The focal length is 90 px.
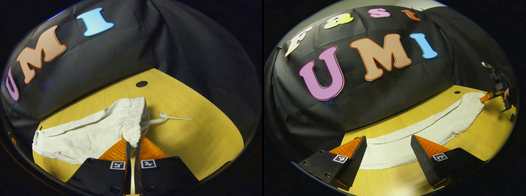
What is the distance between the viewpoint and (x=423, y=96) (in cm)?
63.0

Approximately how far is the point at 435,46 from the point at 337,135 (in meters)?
1.146

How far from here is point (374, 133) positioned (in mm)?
502

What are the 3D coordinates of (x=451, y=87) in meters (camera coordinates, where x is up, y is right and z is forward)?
(0.116, 0.546, 0.708)

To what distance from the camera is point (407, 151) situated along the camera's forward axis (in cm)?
28.1

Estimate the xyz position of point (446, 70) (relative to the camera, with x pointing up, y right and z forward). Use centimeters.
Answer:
(27.0, 44.8, 63.6)

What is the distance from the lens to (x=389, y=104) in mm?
568

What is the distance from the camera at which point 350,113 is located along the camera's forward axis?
0.494 m

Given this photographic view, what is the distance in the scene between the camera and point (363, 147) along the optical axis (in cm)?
11.1

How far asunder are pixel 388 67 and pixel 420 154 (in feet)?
1.651

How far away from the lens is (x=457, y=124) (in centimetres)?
30.9

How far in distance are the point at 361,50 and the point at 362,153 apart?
52.7cm

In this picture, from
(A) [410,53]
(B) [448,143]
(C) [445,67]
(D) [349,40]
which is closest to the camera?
(B) [448,143]

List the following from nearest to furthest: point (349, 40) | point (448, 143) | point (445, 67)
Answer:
point (448, 143)
point (349, 40)
point (445, 67)

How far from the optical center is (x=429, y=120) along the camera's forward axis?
424 millimetres

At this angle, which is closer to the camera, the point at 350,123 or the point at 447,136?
the point at 447,136

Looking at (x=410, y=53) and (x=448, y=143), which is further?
(x=410, y=53)

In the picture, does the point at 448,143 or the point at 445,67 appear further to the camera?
the point at 445,67

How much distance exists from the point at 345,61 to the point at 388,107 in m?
0.418

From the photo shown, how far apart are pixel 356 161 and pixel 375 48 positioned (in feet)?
1.836

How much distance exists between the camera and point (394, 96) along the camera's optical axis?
1.835 ft

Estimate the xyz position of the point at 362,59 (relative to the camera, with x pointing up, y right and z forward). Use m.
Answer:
(0.251, -0.177, 0.419)

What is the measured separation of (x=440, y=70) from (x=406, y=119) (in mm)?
508
